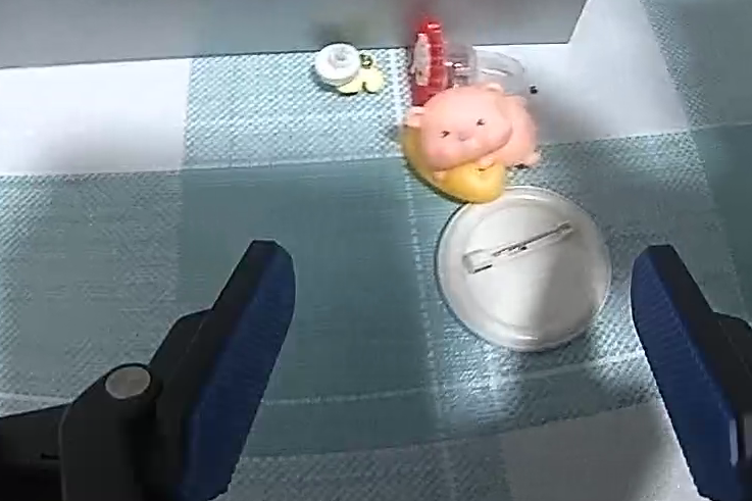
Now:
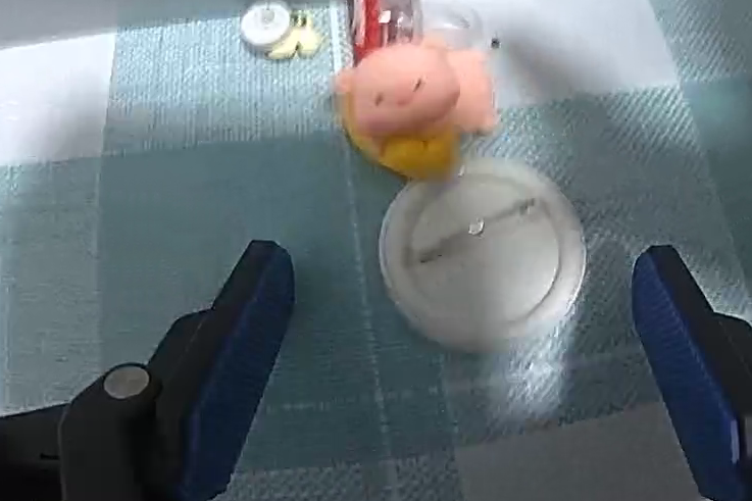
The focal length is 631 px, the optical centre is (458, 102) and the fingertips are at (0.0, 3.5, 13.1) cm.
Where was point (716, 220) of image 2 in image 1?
[720, 247]
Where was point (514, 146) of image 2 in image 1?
[551, 177]
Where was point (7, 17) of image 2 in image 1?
[82, 38]
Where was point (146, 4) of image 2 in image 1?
[218, 35]
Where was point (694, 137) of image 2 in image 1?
[702, 175]
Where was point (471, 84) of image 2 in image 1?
[520, 124]
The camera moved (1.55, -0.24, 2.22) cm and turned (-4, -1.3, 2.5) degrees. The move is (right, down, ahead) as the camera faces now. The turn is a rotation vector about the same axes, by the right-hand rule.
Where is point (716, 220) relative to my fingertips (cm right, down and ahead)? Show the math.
Same point in image 1: (720, 247)
Lens distortion: too large to triangulate
Depth by eye: about 13.4 cm
Right of the camera: about 5.9 cm
Down from the camera: about 2.7 cm
Offset = (right, down, depth) - fingertips = (5.9, 2.7, 13.4) - (0.0, 3.5, 13.1) = (5.9, -0.8, 0.3) cm
Between the fingers? no
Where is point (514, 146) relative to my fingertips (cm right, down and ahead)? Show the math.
Same point in image 1: (551, 177)
Lens distortion: small
With the camera's turn undone = (551, 177) rotated by (4, 1.3, -2.5) degrees = (567, 128)
Parallax in x = 567 - 514 = 53 px
Pixels from centre = 567 - 458 = 109 px
Depth = (focal length * move right - pixels from centre * move ahead) / parallax = (631 * 1.55 - 109 * 2.22) / 53 = (978.05 - 241.98) / 53 = 736.07 / 53 = 13.9 cm
Right of the camera = (x - centre x) * depth / focal length = (514 - 458) * 13.9 / 631 = 1.2 cm
Down from the camera = (y - centre y) * depth / focal length = (146 - 102) * 13.9 / 631 = 1.0 cm
Offset = (right, down, depth) - fingertips = (1.2, 1.0, 13.9) - (0.0, 3.5, 13.1) = (1.2, -2.5, 0.8) cm
Between the fingers? no
